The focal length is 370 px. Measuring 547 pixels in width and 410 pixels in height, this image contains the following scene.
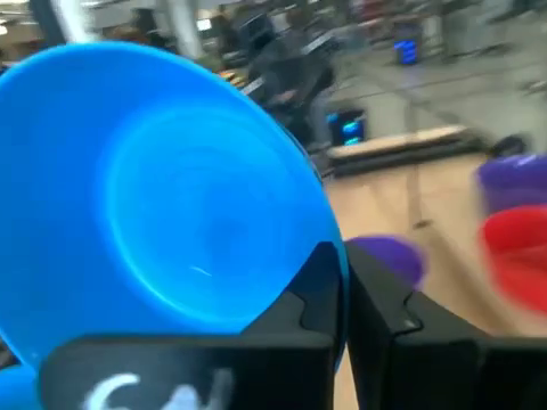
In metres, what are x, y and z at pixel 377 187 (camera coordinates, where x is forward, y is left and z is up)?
(0.814, -0.232, 0.039)

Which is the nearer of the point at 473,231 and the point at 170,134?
the point at 170,134

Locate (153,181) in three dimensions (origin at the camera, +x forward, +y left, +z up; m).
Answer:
(0.157, 0.049, 0.009)

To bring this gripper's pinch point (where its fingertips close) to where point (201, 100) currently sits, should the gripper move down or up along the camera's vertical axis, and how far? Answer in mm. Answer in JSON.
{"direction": "up", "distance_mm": 56}

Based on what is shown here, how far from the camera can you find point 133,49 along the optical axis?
10.3 centimetres

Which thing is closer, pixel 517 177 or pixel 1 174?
pixel 1 174

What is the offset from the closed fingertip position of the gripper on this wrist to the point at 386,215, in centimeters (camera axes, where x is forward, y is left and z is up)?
(58.6, -19.6, -0.1)

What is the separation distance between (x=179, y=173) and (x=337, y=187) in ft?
2.43

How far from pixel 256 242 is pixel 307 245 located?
0.91 inches

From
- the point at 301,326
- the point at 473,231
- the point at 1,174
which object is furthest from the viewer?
the point at 473,231

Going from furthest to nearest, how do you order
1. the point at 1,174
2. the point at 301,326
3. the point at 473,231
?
the point at 473,231 > the point at 1,174 > the point at 301,326

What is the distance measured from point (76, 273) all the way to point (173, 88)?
8.3 cm

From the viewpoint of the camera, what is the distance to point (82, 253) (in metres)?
0.16

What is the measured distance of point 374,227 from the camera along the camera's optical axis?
26.39 inches

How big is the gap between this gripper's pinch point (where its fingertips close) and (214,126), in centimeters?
7.2

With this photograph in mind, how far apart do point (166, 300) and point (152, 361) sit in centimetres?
13.4

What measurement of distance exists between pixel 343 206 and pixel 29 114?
683 millimetres

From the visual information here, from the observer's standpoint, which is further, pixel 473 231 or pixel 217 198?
pixel 473 231

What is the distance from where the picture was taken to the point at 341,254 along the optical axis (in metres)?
0.09

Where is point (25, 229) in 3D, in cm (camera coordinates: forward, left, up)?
(14.3, 9.0, -0.9)

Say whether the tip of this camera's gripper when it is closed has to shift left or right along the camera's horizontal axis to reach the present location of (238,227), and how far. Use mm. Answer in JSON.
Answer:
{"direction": "left", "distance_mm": 34}

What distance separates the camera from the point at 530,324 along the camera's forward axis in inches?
13.49

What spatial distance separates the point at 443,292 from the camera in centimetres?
48.1

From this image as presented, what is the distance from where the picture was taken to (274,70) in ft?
1.75

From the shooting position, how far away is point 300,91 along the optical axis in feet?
1.74

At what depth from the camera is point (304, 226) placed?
0.451ft

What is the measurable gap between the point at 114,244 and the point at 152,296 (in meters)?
0.03
